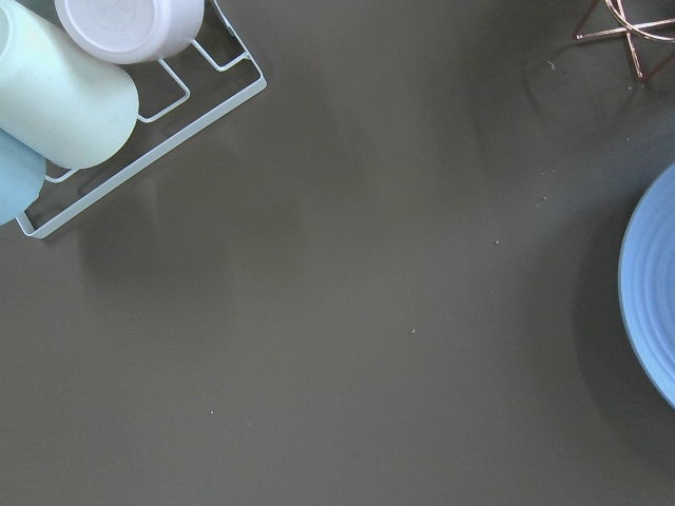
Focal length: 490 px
[request] Find the depth of the plate seen at column 652, row 294. Answer in cm. Round it. Just the number.
[reply] 34
[request] Estimate depth: the surface at column 640, row 72. Answer in cm. Round it. Just the number.
[reply] 37
[request] Guess how far the surface at column 297, row 359 is from the lens. Answer in cm. Round it. Just the number.
[reply] 37
